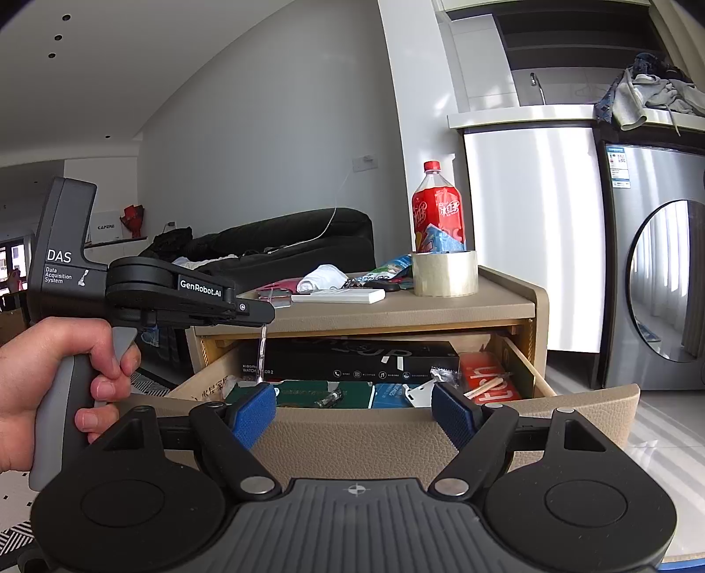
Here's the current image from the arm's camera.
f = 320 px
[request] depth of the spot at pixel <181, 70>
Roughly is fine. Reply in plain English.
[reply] Its depth is about 2.2 m.
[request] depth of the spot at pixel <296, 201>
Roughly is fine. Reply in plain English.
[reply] Its depth is about 2.1 m.
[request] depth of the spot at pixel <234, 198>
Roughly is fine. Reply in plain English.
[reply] Its depth is about 2.5 m.
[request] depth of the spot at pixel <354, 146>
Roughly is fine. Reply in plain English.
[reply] Its depth is about 1.8 m.
